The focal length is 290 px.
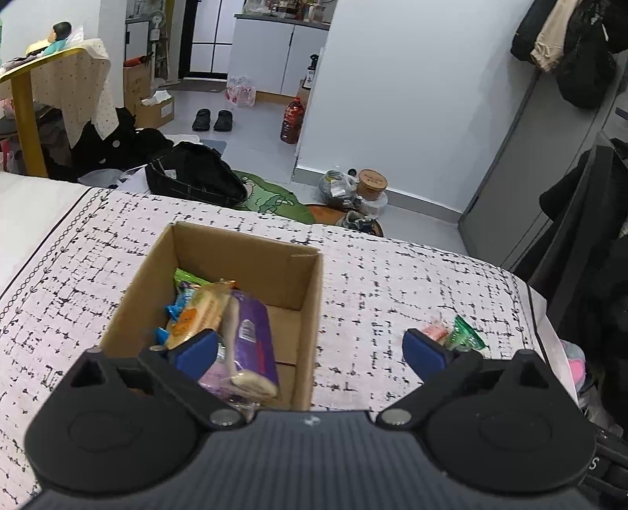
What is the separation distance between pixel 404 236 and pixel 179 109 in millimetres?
1826

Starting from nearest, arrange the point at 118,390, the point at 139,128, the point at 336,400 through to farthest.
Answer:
the point at 118,390 < the point at 336,400 < the point at 139,128

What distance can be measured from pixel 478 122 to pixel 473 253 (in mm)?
626

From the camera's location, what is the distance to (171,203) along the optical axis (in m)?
0.414

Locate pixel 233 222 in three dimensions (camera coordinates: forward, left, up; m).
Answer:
(0.409, 0.112, 0.058)

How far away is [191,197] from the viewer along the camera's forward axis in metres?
0.917

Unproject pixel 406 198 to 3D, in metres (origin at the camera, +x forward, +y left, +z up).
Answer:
(1.380, -0.472, 0.318)

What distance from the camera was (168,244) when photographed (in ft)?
0.858

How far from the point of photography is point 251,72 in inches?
78.33

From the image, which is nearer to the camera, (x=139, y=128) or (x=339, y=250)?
(x=339, y=250)

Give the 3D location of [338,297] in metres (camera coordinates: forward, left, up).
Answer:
(0.356, -0.033, -0.044)

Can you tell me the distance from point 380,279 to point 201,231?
0.239 metres

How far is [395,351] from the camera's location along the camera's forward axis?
0.310 metres

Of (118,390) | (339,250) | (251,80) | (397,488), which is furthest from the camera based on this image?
(251,80)

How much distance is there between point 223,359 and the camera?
0.227m

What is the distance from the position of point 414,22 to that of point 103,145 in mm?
1410

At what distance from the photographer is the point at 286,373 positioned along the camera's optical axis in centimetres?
27.2

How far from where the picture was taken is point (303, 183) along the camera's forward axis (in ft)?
4.517

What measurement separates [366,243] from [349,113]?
3.098 ft

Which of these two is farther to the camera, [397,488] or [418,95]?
[418,95]

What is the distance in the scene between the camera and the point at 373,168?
51.82 inches

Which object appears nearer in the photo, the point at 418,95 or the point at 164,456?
the point at 164,456

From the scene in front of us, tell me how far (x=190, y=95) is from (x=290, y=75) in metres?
0.870
